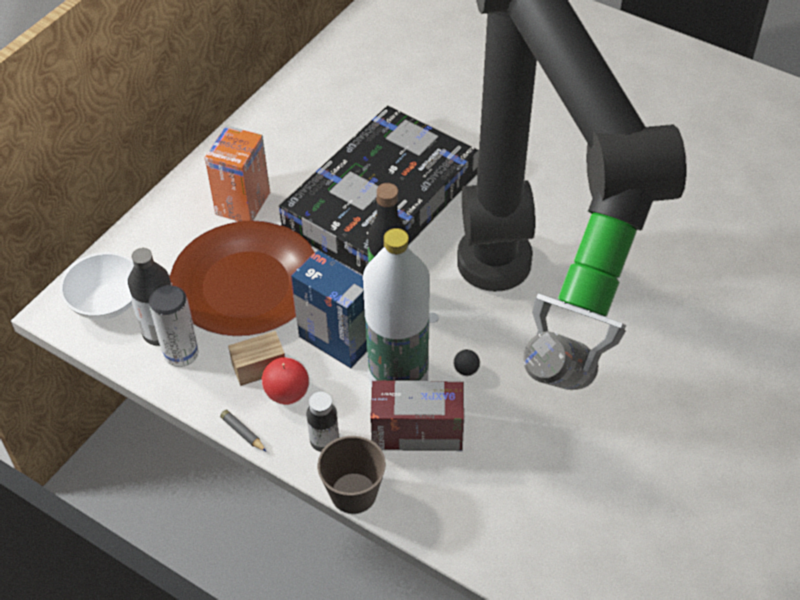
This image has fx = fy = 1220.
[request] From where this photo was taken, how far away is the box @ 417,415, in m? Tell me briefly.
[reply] Estimated at 1.66 m.
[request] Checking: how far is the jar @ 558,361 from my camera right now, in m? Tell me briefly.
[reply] 1.41 m.
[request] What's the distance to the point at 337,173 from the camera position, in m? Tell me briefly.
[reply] 1.98 m from the camera.
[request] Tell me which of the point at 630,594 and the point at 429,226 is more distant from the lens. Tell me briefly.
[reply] The point at 429,226 is further.
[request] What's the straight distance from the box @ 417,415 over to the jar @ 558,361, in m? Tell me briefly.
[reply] 0.31 m
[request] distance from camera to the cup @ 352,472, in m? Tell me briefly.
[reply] It's about 1.69 m away.
